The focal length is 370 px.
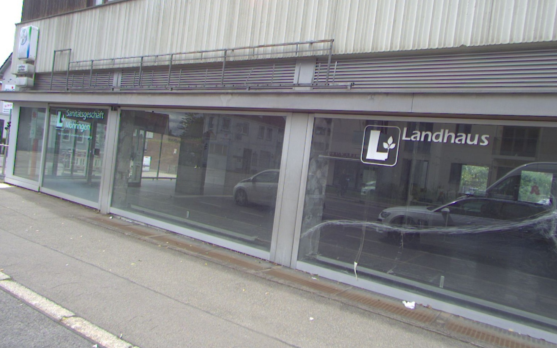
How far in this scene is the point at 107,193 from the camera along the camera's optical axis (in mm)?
8461

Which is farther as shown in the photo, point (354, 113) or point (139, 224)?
point (139, 224)

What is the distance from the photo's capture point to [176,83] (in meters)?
7.32

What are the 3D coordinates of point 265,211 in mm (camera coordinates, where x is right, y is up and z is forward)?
(-376, -1084, 11143)

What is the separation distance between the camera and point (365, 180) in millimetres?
20246

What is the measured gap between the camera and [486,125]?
4240 millimetres

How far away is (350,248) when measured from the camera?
7.11m

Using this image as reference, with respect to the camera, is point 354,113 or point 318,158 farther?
point 318,158

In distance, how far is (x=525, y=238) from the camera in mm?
12664

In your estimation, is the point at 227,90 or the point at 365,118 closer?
the point at 365,118

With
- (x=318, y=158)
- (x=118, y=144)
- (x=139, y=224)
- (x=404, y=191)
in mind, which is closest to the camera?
(x=318, y=158)

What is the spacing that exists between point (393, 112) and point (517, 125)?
1371 millimetres

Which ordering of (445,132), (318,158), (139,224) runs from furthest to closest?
(139,224) > (318,158) > (445,132)

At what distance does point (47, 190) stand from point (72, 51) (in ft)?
11.5

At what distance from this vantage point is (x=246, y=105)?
584 cm

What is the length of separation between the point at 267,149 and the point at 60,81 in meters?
6.03

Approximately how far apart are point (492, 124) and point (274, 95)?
114 inches

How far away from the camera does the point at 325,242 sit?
7.27m

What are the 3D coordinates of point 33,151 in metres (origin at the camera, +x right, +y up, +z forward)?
(-6.78, 0.58, 10.76)

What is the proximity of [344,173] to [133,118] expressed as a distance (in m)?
11.3

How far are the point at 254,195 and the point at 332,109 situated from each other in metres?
8.02

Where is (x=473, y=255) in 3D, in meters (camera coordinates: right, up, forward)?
(4.27, -1.71, 7.96)

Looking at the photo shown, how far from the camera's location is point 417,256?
709 cm
